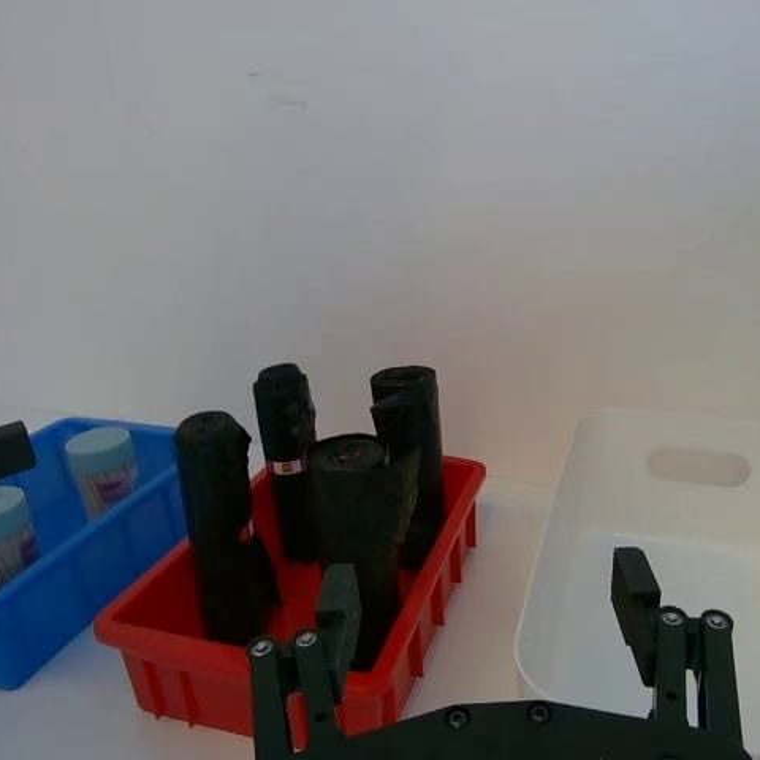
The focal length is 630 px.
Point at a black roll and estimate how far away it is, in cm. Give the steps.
Location: (236, 578)
Edges: (188, 535), (250, 523)
Size in the image = √((250 - 188)² + (535 - 523)²) = 63 px
Physical size ≈ 3.7 cm
Depth = focal length · physical size / size in the image = 630 · 3.7 / 63 = 37.0 cm
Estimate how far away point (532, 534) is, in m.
0.542
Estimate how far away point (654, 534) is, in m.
0.520
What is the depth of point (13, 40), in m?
0.598
